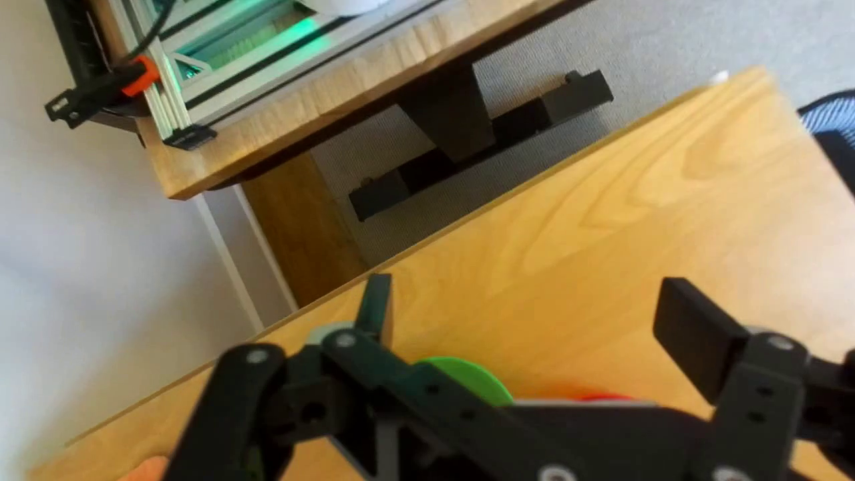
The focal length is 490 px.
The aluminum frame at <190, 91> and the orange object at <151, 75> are 4.1 cm apart.
